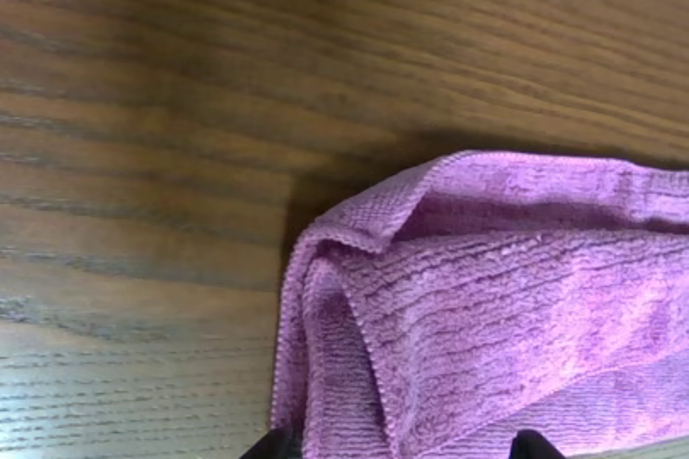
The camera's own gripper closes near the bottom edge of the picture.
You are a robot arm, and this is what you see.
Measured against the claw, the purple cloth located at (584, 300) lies right.
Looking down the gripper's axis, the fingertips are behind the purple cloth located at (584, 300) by 12 centimetres.
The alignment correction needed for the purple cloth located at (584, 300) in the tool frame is 7 centimetres right and 4 centimetres down.
